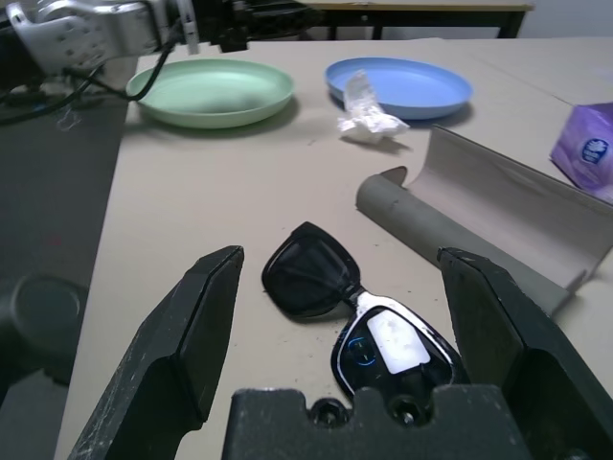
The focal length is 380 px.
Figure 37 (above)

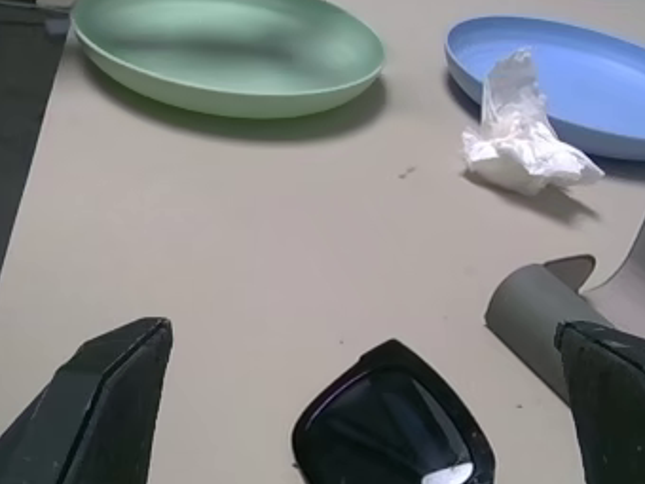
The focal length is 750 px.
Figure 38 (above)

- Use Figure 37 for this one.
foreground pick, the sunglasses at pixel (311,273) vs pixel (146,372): Pixel (146,372)
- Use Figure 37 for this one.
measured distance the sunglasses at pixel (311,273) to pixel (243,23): 25.3 centimetres
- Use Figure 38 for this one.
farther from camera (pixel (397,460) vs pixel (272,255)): Pixel (272,255)
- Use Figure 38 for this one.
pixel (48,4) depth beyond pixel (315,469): 222.2 centimetres
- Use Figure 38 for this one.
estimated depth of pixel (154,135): 36.8 centimetres
